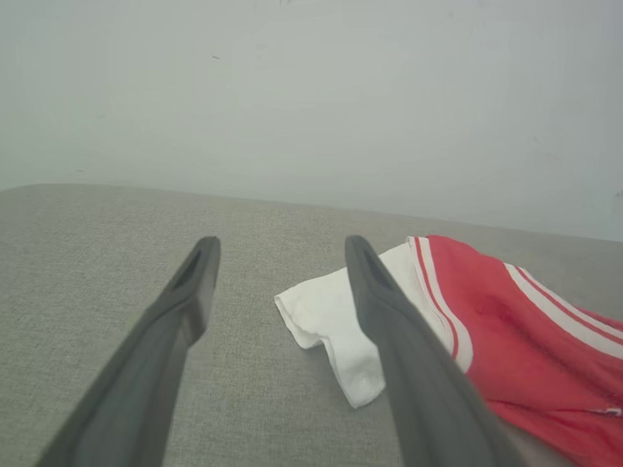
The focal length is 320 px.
<question>Distance of point (226, 101) from the lens?</question>
<answer>542 millimetres</answer>
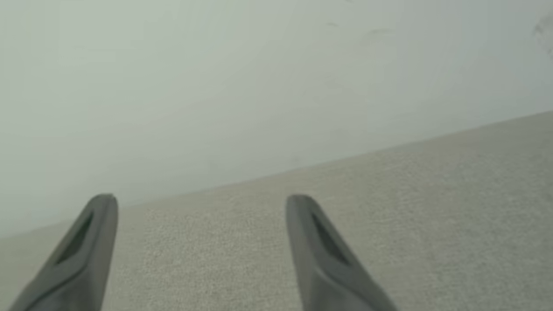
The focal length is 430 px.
<question>Distance of point (205, 93) from the lens?</question>
<answer>631 millimetres</answer>
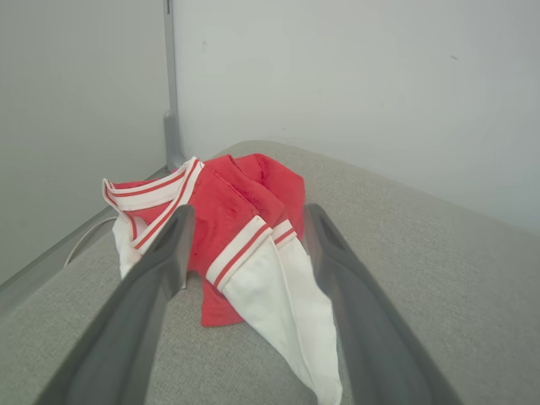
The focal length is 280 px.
<question>Distance of point (324, 356) from the lens?</question>
<answer>209 millimetres</answer>
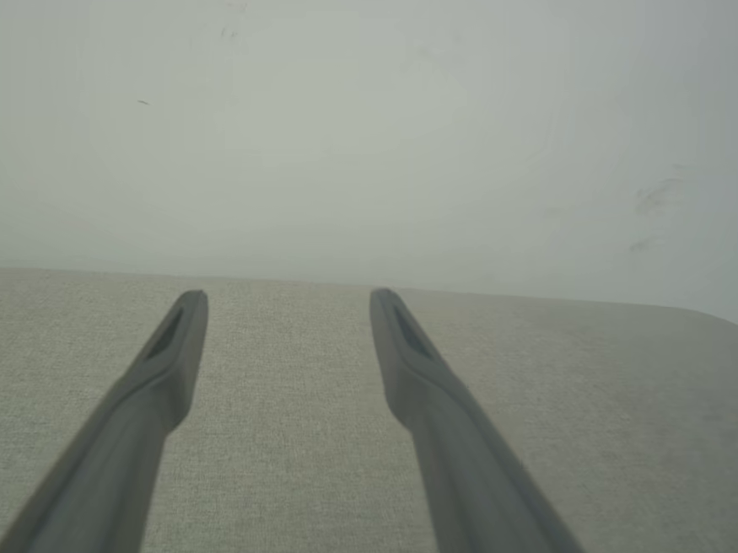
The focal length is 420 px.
<question>Distance of point (715, 413) from the lens?</question>
<answer>389 millimetres</answer>
